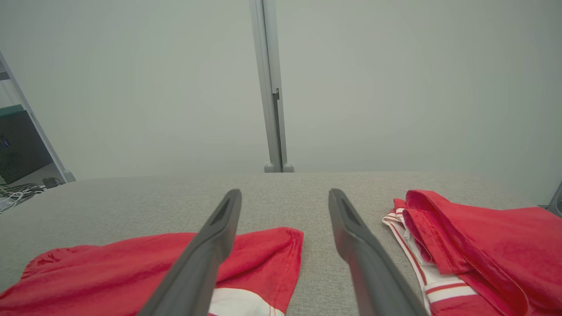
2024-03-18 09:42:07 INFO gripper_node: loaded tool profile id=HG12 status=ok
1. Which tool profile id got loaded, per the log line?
HG12
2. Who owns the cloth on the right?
Can't tell from a photo.
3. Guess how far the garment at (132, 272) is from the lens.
0.203 m.
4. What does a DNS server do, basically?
Translates domain names into IP addresses
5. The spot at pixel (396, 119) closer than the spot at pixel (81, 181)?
No.
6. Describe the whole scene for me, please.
Two blurry dark gripper fingers point forward over a speckled grey surface. Red fabric with some white lies at the lower left, and a folded red piece with white stripes is on the right. Behind is a plain pale wall split by a vertical metal strip, with some cables and a dark object at the far left.
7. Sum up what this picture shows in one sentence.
A two-fingered gripper is held over a grey surface with red and white fabric items lying on it, in front of a pale wall.
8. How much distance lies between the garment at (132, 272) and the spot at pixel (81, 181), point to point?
0.540 m.
